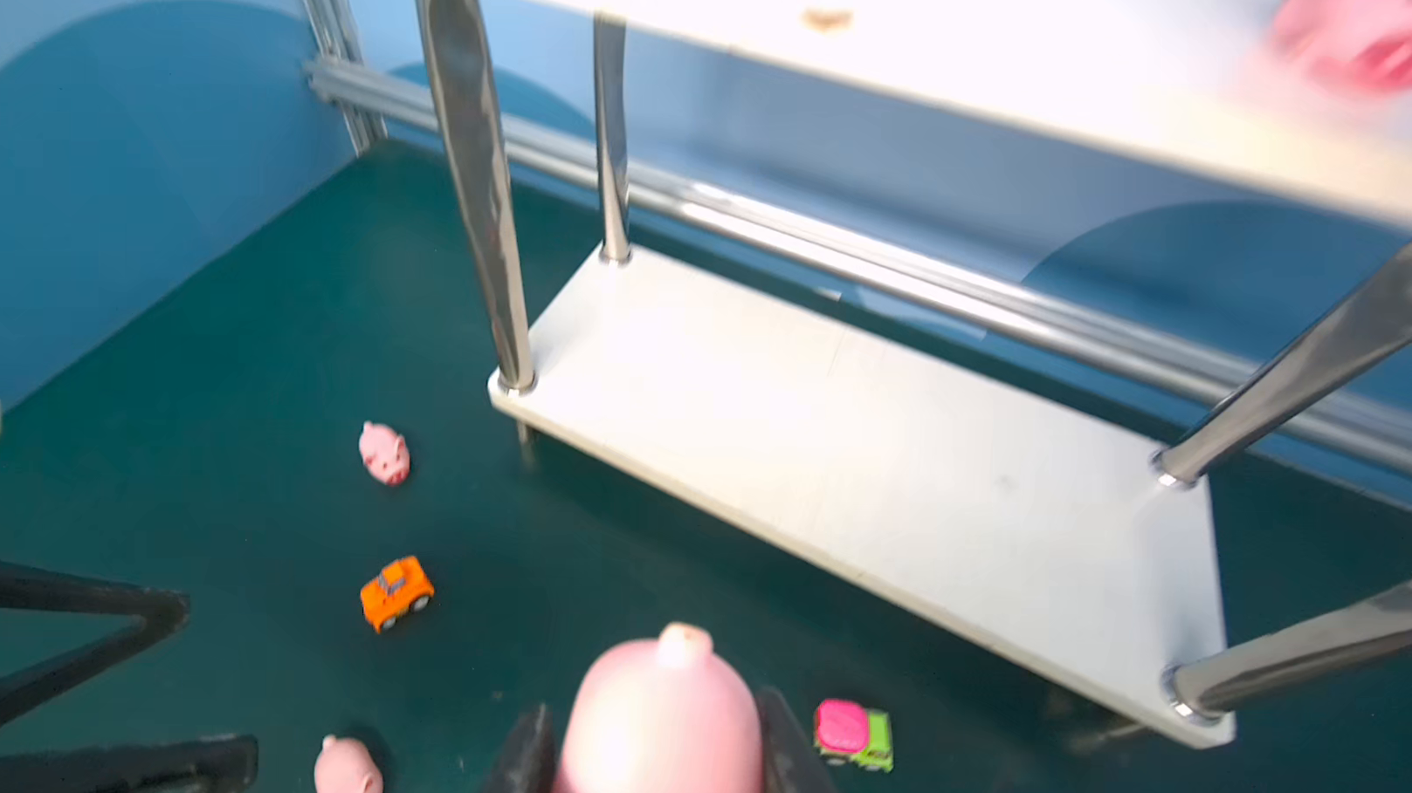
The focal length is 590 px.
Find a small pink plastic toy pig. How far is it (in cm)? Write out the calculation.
Position in the image: (347, 775)
Endpoints: (316, 786), (382, 787)
Size in pixels = √((382 - 316)² + (787 - 786)²) = 66 px
Physical size ≈ 3.6 cm
Distance = focal length × physical size / size in pixels = 590 × 3.6 / 66 = 32.2 cm
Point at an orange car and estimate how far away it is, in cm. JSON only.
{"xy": [399, 590], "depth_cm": 39.9}
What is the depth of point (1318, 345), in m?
0.33
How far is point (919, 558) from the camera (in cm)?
38.0
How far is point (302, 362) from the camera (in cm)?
55.0
